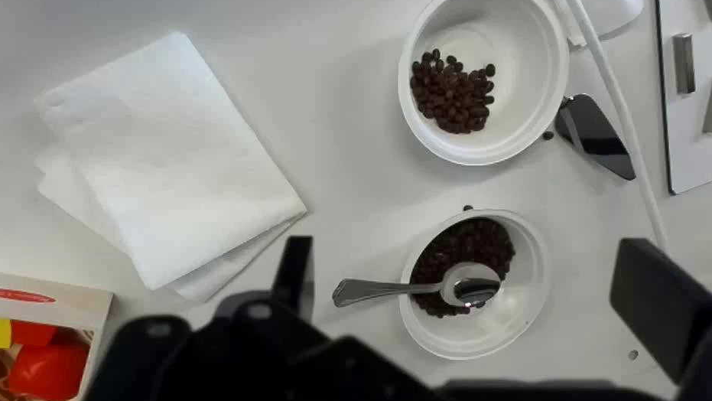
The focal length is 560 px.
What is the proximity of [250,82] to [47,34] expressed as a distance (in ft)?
0.502

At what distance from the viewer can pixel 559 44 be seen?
1.621ft

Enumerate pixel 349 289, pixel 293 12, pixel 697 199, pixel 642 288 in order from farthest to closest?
pixel 697 199, pixel 349 289, pixel 293 12, pixel 642 288

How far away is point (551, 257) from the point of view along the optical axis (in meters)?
0.607

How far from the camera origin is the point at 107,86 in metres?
0.437

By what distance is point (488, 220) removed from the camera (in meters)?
0.566

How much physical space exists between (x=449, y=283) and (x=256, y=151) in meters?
0.228

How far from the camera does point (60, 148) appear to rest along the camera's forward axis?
1.454 ft

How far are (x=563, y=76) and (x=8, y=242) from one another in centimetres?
49.5

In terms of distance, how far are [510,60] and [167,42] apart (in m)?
0.306

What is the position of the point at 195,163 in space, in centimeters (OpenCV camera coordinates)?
(-13.4, -3.1, 46.6)

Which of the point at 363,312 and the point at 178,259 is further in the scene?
the point at 363,312

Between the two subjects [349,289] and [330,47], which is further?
[349,289]

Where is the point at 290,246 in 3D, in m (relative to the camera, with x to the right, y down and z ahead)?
(-0.017, 0.012, 0.148)

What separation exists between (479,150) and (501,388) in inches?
17.28

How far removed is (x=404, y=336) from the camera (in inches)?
23.10

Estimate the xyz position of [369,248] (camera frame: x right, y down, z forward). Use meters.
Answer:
(0.013, 0.046, 0.546)

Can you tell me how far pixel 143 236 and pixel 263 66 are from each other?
17.1 cm

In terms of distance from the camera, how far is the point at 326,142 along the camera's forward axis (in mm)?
502

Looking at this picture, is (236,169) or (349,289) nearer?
(236,169)

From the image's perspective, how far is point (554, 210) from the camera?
59.1 cm

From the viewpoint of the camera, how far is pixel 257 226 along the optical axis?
0.489m

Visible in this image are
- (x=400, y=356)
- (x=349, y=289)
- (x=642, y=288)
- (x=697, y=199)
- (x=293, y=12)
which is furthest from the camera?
(x=697, y=199)
